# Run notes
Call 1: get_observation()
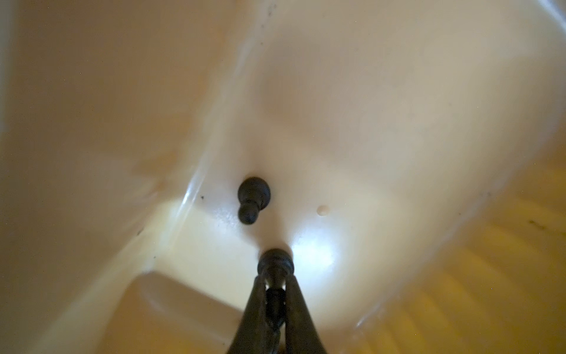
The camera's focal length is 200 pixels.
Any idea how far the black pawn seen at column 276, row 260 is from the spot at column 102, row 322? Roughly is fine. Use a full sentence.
Between the black pawn seen at column 276, row 260 and the spot at column 102, row 322, the distance is 9 centimetres.

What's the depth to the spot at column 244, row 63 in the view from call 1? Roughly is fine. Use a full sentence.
The spot at column 244, row 63 in the view from call 1 appears at a camera distance of 8 centimetres.

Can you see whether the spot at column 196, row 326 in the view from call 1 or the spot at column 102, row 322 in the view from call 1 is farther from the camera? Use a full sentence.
Between the spot at column 196, row 326 in the view from call 1 and the spot at column 102, row 322 in the view from call 1, the object deeper in the scene is the spot at column 196, row 326 in the view from call 1.

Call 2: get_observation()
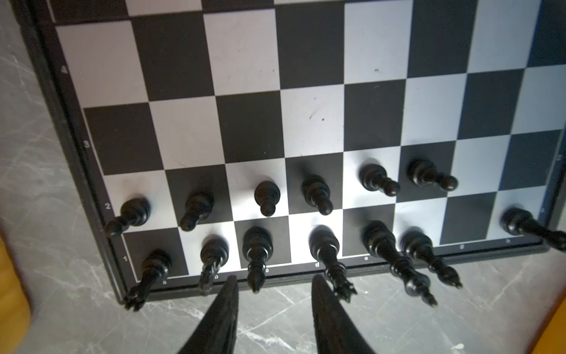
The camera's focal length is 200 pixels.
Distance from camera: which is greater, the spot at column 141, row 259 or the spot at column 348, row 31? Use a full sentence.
Comparing how far the spot at column 141, row 259 and the spot at column 348, row 31 are from the camera, the farther is the spot at column 141, row 259.

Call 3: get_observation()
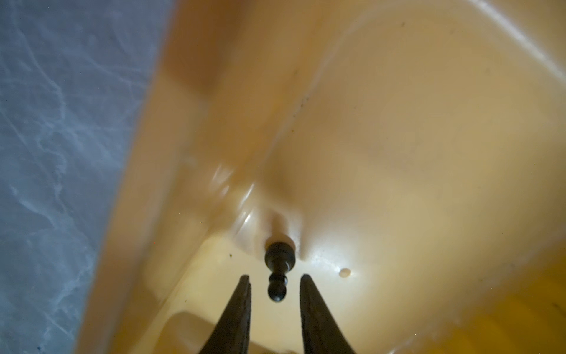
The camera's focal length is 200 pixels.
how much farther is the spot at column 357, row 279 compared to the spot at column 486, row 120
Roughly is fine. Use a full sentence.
Seen from the camera, the spot at column 357, row 279 lies further off than the spot at column 486, row 120 by about 3 centimetres.

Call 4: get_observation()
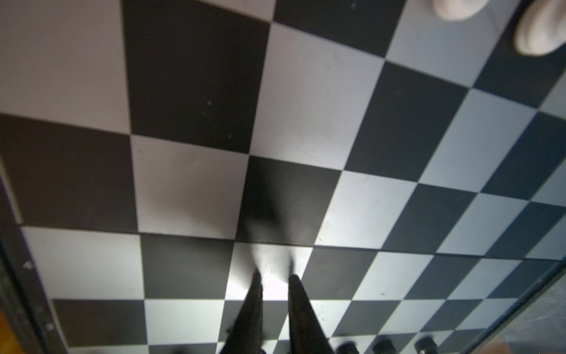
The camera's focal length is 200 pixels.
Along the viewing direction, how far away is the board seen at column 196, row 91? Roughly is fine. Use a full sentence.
The board seen at column 196, row 91 has a depth from the camera of 6 centimetres.

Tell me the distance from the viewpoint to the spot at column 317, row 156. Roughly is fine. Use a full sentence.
In camera coordinates, the spot at column 317, row 156 has a depth of 7 centimetres.

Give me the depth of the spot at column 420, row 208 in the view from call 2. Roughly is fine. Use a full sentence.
The spot at column 420, row 208 in the view from call 2 is at a depth of 13 centimetres.

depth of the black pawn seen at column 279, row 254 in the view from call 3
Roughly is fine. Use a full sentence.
The black pawn seen at column 279, row 254 in the view from call 3 lies at roughly 10 centimetres from the camera.

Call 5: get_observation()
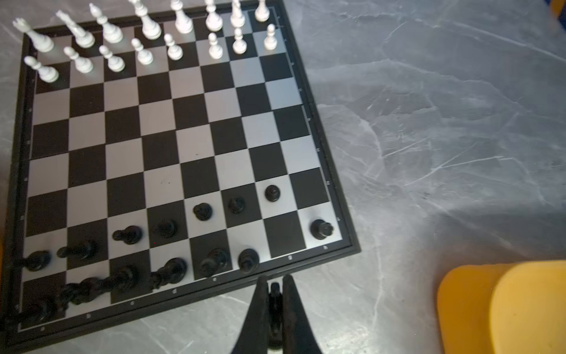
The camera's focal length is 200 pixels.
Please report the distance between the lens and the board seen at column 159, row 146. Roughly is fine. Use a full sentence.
Looking through the camera, the board seen at column 159, row 146 is about 21 centimetres away.

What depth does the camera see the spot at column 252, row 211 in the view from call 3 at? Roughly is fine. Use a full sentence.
The distance between the lens and the spot at column 252, row 211 in the view from call 3 is 10 centimetres.

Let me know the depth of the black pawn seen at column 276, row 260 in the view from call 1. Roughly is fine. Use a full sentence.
The camera sees the black pawn seen at column 276, row 260 in the view from call 1 at a depth of 11 centimetres.

